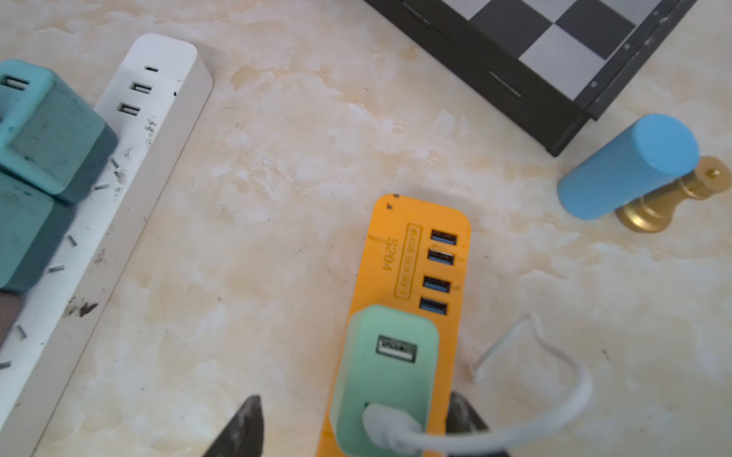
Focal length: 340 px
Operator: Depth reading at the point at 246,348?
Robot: 17.2 cm
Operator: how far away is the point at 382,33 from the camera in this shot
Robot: 24.5 cm
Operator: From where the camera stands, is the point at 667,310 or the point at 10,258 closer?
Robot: The point at 10,258
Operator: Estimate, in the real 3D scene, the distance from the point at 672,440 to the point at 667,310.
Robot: 6.1 cm
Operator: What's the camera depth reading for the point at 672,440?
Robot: 17.3 cm
